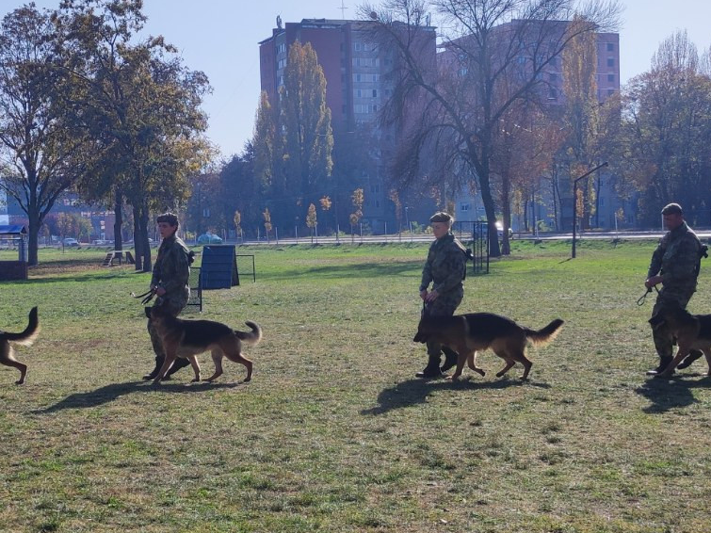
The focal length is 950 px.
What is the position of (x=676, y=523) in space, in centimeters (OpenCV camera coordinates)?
(195, 156, 579)

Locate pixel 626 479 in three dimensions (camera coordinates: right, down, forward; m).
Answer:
(1.94, 1.53, 6.82)

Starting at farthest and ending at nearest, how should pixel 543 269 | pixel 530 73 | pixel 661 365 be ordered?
pixel 530 73 → pixel 543 269 → pixel 661 365

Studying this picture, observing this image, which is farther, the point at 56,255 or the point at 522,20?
the point at 56,255

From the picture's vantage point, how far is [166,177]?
43106mm

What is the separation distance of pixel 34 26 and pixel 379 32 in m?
19.6

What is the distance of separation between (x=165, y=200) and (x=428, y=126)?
41.5 ft

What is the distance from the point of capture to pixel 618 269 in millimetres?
33570

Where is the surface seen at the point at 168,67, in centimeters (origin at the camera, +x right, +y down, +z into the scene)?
(-881, -935, 4470)

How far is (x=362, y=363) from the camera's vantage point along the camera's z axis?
510 inches

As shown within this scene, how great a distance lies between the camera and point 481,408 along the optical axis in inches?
383

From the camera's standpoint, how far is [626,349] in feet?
44.8

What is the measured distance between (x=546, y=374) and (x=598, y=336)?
3770mm

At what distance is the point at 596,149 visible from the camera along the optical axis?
80.2 m

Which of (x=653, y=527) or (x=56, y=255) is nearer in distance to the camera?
(x=653, y=527)

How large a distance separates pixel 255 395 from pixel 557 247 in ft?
152

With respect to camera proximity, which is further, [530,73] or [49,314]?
[530,73]

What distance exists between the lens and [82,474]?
7.10m

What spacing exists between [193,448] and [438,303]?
185 inches

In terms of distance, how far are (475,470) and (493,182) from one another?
54260mm

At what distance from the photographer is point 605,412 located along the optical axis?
30.6 feet

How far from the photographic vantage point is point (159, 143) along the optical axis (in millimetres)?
43089

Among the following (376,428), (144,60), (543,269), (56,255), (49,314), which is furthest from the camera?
(56,255)
